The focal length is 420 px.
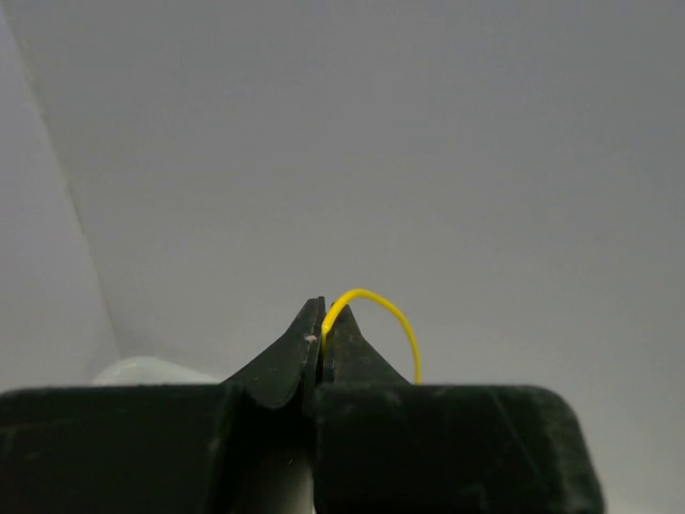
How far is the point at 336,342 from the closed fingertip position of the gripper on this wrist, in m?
0.048

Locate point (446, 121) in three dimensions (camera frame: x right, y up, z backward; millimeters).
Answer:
(50, 70, -207)

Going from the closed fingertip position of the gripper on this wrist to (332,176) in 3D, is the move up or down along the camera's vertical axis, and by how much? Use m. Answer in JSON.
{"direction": "up", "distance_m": 0.066}

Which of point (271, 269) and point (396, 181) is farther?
point (271, 269)

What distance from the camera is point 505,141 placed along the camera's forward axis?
0.674 ft

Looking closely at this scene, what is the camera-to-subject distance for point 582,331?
26.3cm

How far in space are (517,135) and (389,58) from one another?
72 mm

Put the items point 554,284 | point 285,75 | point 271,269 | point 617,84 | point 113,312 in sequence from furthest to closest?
point 113,312 → point 271,269 → point 554,284 → point 285,75 → point 617,84

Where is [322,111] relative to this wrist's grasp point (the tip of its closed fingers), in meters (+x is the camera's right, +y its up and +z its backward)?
(-0.006, 0.096, -0.071)

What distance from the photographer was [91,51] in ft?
0.768

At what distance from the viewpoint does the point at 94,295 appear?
359 mm

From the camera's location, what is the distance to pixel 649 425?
29.7 cm

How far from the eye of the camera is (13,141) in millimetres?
251

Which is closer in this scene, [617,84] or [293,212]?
[617,84]

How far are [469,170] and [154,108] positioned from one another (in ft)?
0.606

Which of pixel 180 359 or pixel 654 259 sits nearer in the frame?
pixel 654 259

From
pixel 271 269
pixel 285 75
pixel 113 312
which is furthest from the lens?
pixel 113 312

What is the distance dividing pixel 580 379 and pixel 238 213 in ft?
0.854

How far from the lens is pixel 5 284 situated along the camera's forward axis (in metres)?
0.274

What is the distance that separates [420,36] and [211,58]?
4.28 inches

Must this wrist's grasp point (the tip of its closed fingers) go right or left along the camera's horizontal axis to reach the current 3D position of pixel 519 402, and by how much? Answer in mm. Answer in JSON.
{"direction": "right", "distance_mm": 20}

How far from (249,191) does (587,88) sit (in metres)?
0.188

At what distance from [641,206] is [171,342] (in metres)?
0.374

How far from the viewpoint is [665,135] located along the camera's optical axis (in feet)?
0.610

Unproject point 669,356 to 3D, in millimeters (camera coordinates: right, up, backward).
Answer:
(201, -58, -257)

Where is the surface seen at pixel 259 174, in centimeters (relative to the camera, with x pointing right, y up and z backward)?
(-5.2, 5.4, -25.4)

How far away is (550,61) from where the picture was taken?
180mm
